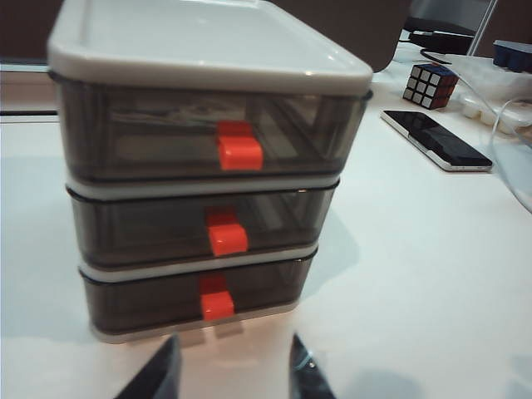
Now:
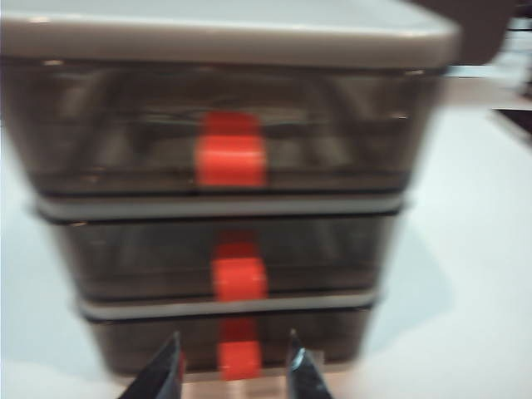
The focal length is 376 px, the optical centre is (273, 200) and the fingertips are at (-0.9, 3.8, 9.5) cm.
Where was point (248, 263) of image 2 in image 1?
[235, 228]
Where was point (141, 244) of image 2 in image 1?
[141, 220]
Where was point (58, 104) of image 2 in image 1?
[100, 114]
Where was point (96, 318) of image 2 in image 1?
[103, 281]
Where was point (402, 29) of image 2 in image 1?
[345, 71]
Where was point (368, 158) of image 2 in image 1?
[314, 150]
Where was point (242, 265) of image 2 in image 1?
[231, 229]
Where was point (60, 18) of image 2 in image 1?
[107, 58]
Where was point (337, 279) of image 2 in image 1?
[290, 238]
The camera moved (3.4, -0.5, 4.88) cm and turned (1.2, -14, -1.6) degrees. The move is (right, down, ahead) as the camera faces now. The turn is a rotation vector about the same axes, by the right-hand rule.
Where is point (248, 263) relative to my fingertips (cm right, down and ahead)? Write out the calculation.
Same point in image 1: (235, 228)
Lens distortion: small
Corrected for the turn = (235, 228) rotated by (-1.2, 14, 1.6) degrees = (326, 236)
Disparity in x = 326 - 248 = 78 px
Pixels from centre = 326 - 273 = 53 px
Depth = (focal length * move right - pixels from centre * move ahead) / disparity = (376 * 3.4 - 53 * 4.88) / 78 = (1278.4 - 258.64) / 78 = 1019.76 / 78 = 13.1 cm
Right of the camera = (x - centre x) * depth / focal length = (248 - 273) * 13.1 / 376 = -0.9 cm
Down from the camera = (y - centre y) * depth / focal length = (263 - 200) * 13.1 / 376 = 2.2 cm
Offset = (right, down, depth) - fingertips = (-0.9, 2.2, 13.1) - (-0.9, 3.8, 9.5) = (0.0, -1.6, 3.6) cm
Between the fingers? no
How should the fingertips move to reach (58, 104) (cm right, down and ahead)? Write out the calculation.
Same point in image 1: (100, 114)
Lens distortion: small
Corrected for the turn = (100, 114) rotated by (-1.2, 14, 1.6) degrees = (204, 125)
Disparity in x = 204 - 58 = 146 px
Pixels from centre = 204 - 273 = -69 px
Depth = (focal length * move right - pixels from centre * move ahead) / disparity = (376 * 3.4 - (-69) * 4.88) / 146 = (1278.4 - (-336.72)) / 146 = 1615.12 / 146 = 11.1 cm
Right of the camera = (x - centre x) * depth / focal length = (58 - 273) * 11.1 / 376 = -6.3 cm
Down from the camera = (y - centre y) * depth / focal length = (104 - 200) * 11.1 / 376 = -2.8 cm
Offset = (right, down, depth) - fingertips = (-6.3, -2.8, 11.1) - (-0.9, 3.8, 9.5) = (-5.4, -6.6, 1.6) cm
Between the fingers? no
